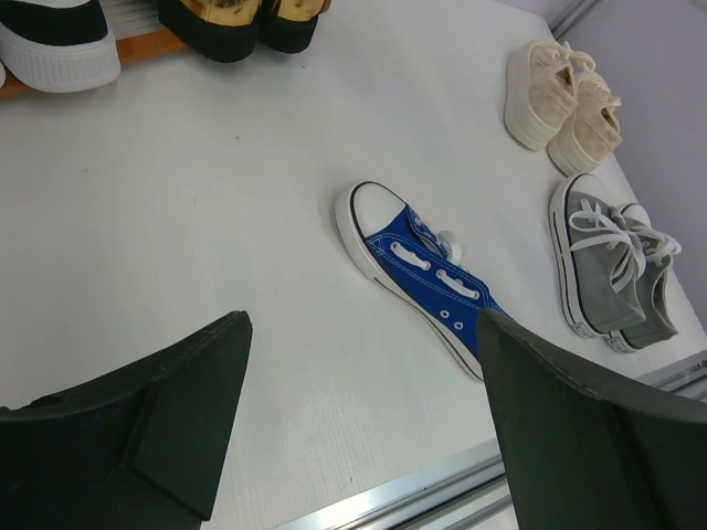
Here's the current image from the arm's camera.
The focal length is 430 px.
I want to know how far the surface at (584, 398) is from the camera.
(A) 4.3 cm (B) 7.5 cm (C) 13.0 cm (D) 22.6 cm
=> B
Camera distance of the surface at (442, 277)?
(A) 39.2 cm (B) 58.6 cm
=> A
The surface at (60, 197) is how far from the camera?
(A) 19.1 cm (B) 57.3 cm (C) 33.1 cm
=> C
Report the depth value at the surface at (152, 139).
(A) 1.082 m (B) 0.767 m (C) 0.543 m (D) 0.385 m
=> D
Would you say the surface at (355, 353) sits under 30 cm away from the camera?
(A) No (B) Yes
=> A
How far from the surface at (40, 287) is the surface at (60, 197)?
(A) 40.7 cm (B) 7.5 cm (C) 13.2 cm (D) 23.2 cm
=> B
